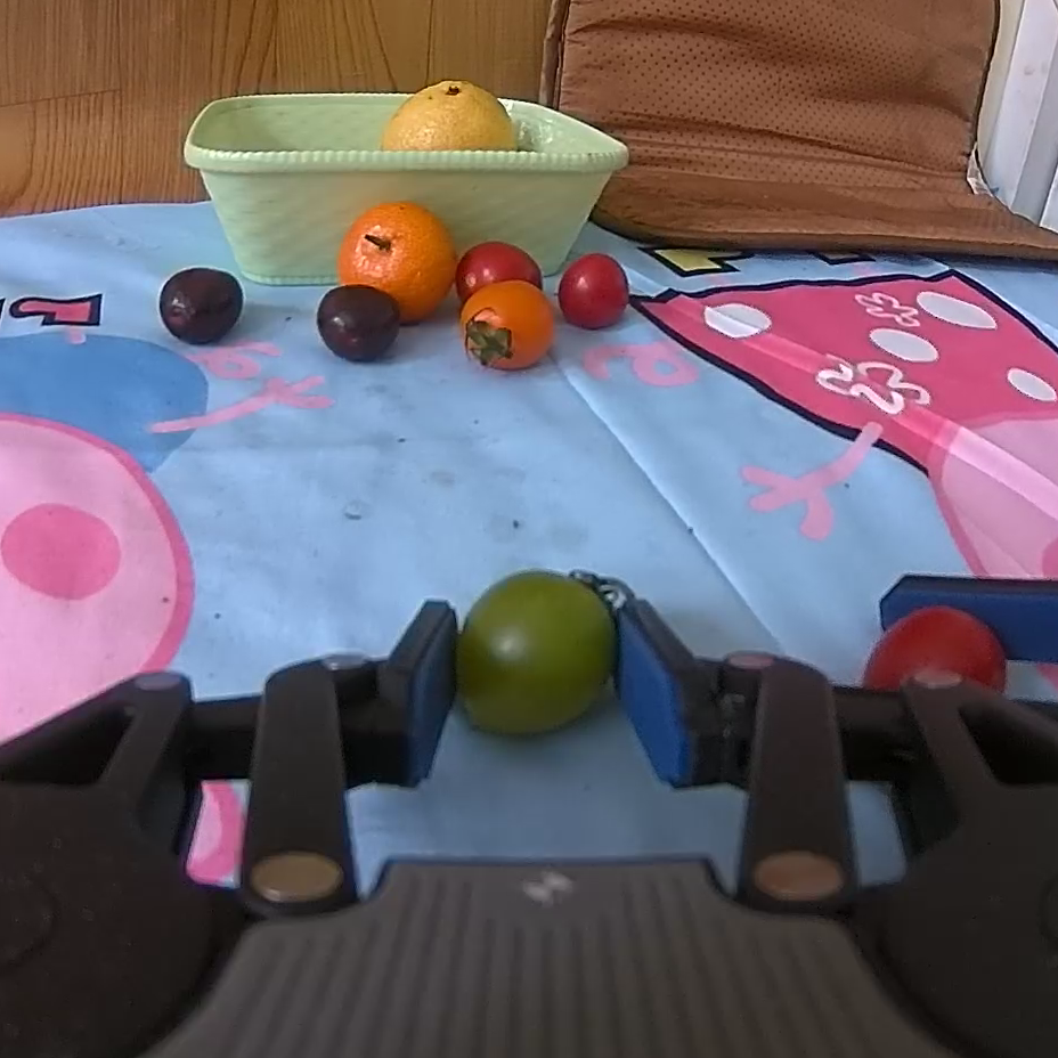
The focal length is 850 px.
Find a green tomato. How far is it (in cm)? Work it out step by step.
Location: (535, 648)
Endpoints: (535, 571), (535, 733)
Size in the image = 733 − 571 = 162 px
Physical size ≈ 2.9 cm
Depth = focal length × physical size ÷ size in the image = 850 × 2.9 ÷ 162 = 15.2 cm
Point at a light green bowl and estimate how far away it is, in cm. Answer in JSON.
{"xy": [287, 169], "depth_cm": 26.8}
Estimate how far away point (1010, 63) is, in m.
0.594
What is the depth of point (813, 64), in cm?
51.5
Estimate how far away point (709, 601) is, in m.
0.187
